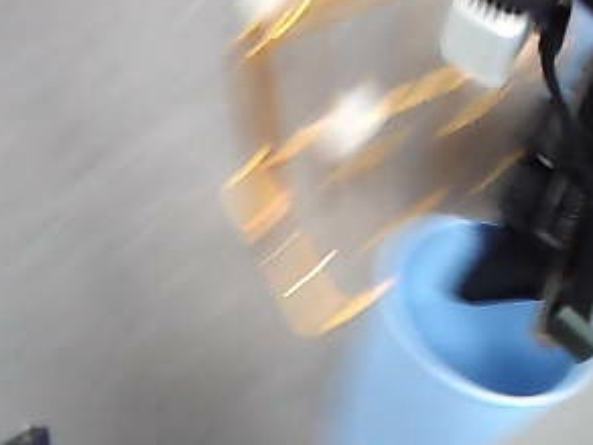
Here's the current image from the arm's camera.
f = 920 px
> Compute the depth of the spot at (330, 368) in camera coordinates. Report lengths in millimetres. Just the number.
515
> Compute the depth of the spot at (3, 287) in camera coordinates. Report lengths in millimetres. Just the number.
571
> Compute the depth of the spot at (189, 324) in camera coordinates. Report lengths in millimetres. Just the number.
542
> Compute the depth of the spot at (299, 185) in camera coordinates. Report lengths in millimetres. Just the number.
593
> Compute the depth of the spot at (575, 145) in camera coordinates. Report lengths in millimetres. Just the number.
337
> Compute the depth of the spot at (577, 352) in camera coordinates. Report lengths in millimetres. Just the number.
350
